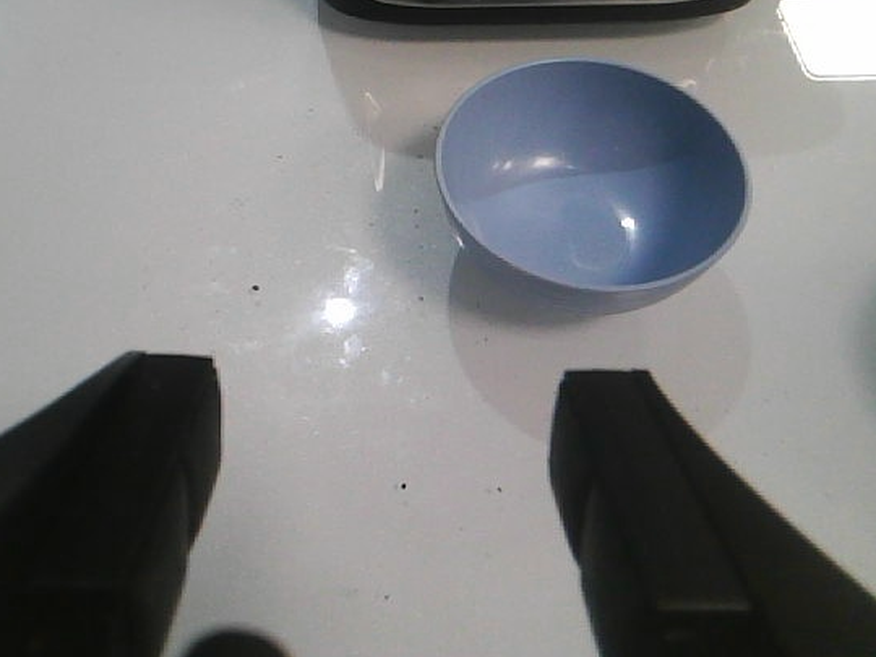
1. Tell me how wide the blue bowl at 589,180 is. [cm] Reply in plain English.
The real-world width of the blue bowl at 589,180 is close to 13.3 centimeters.
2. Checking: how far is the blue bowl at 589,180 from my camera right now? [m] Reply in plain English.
Seen from the camera, the blue bowl at 589,180 lies at a depth of 0.407 meters.
